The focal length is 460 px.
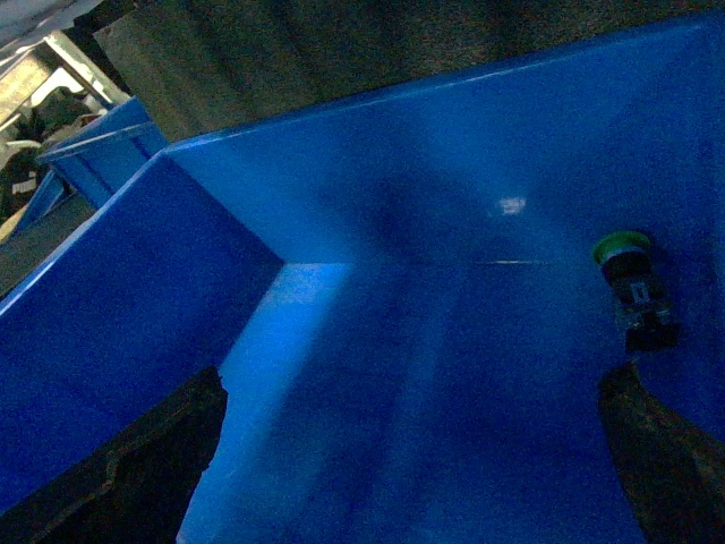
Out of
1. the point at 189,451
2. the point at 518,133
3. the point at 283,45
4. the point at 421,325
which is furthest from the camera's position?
the point at 421,325

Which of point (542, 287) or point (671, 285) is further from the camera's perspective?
point (542, 287)

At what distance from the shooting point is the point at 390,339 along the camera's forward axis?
0.385m

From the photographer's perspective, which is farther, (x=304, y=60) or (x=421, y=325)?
(x=421, y=325)

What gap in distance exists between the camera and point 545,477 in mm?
266

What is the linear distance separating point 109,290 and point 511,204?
355 millimetres

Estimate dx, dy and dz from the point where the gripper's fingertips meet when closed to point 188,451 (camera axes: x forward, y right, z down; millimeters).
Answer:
(-17, -42, 9)

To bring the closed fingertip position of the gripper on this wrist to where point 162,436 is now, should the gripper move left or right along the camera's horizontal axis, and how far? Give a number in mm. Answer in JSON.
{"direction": "left", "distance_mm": 43}

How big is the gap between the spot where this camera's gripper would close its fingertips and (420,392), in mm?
248

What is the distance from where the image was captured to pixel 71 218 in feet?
3.086

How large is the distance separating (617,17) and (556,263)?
0.173 m

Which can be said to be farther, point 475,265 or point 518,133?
point 475,265

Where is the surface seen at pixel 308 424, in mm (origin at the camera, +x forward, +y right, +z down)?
(364, -46, 117)

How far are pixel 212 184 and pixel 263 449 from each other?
261mm

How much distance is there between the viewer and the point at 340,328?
418 mm

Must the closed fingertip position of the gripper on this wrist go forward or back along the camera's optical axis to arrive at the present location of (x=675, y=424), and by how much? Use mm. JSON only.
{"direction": "back", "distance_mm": 21}

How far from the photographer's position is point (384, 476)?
309mm

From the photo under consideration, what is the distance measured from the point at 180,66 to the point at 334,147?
155 millimetres

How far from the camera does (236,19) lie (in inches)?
12.90

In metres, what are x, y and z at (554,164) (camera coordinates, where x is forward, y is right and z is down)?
(0.290, 0.122, -0.074)

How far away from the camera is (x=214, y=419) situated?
0.094m

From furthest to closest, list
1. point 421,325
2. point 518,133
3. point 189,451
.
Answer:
1. point 421,325
2. point 518,133
3. point 189,451

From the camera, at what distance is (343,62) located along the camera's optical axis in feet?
1.039

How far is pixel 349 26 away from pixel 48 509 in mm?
309

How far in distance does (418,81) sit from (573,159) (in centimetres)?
11.2

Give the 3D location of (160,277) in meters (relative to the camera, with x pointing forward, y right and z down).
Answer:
(0.448, -0.204, -0.003)

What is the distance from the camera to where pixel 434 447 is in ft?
1.012
